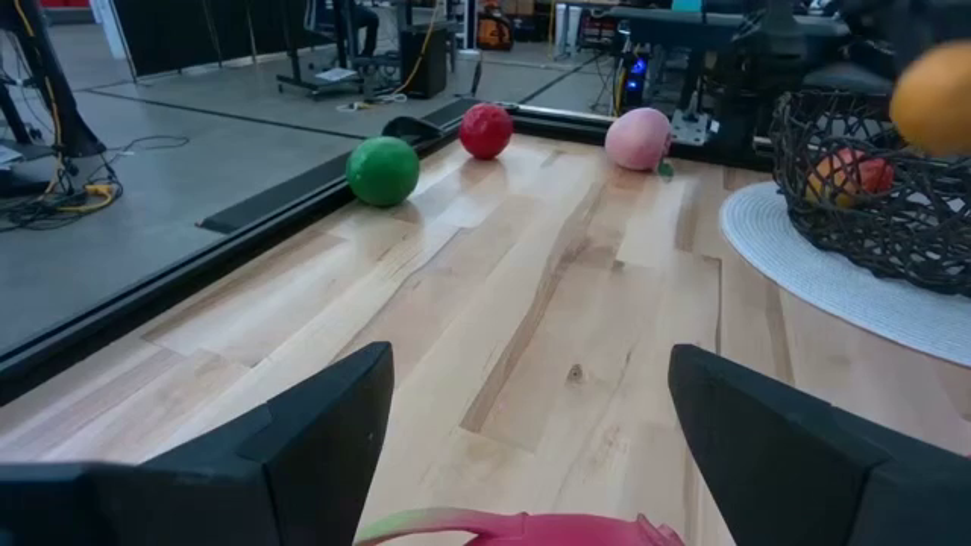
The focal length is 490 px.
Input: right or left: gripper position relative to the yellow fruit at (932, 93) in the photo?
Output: left
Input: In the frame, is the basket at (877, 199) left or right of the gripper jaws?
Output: right
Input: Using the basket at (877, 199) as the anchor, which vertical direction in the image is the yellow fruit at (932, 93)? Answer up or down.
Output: up
